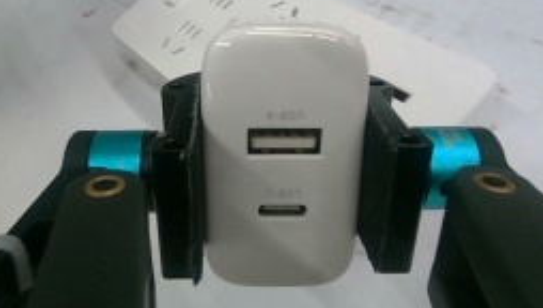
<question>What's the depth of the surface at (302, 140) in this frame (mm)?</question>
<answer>Around 86 mm.</answer>
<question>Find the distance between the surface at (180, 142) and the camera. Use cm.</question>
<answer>Roughly 7.7 cm from the viewpoint.</answer>
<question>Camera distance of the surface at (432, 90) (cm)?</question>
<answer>I'd say 19.1 cm.</answer>
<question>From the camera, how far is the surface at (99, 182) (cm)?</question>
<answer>Close to 7.2 cm.</answer>
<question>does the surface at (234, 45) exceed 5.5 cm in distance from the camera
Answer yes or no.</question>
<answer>Yes</answer>
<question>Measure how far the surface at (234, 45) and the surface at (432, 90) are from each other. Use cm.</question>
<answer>They're about 13.0 cm apart.</answer>
